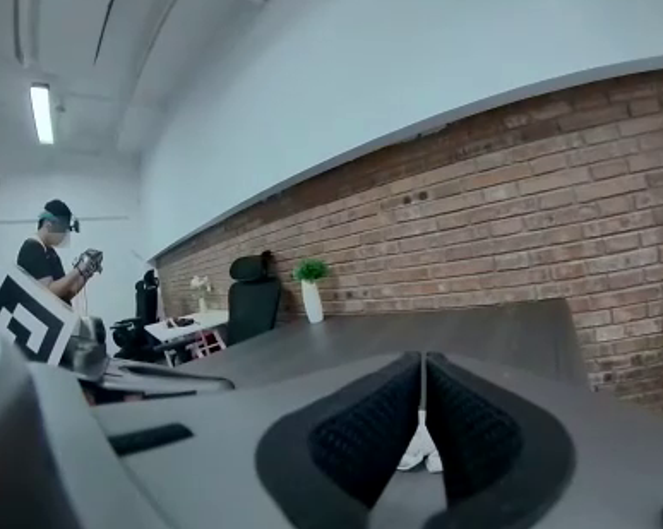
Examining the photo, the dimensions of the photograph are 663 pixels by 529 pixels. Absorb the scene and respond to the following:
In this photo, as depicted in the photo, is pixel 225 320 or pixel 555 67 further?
pixel 225 320

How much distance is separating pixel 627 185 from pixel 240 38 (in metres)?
2.45

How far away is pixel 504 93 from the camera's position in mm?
535

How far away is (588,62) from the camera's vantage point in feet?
1.09

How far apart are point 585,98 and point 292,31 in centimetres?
148.6

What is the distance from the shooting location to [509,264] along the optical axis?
2.369 feet

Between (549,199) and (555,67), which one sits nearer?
(555,67)

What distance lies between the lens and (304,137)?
3.721 feet

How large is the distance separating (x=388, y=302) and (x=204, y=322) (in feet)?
4.58

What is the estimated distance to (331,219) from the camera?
1.26 metres

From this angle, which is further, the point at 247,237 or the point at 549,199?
the point at 247,237

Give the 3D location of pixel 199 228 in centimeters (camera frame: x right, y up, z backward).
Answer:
(-110.4, 26.9, -218.5)

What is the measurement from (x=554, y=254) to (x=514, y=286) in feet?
0.57

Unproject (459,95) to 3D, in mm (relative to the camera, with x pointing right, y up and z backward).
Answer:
(367, 529, -624)

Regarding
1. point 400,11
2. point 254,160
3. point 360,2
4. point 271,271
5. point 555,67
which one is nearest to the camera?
point 555,67

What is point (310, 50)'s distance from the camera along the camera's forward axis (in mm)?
1063

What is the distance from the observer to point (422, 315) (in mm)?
924

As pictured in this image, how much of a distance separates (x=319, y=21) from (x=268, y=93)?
47.8 centimetres

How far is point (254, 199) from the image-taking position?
5.000ft

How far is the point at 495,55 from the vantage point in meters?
0.52

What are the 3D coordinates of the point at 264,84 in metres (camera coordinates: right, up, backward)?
(-0.450, 1.005, -1.344)

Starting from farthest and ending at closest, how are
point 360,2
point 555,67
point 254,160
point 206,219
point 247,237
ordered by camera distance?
1. point 206,219
2. point 247,237
3. point 254,160
4. point 360,2
5. point 555,67

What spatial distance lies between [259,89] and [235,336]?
4.764 ft
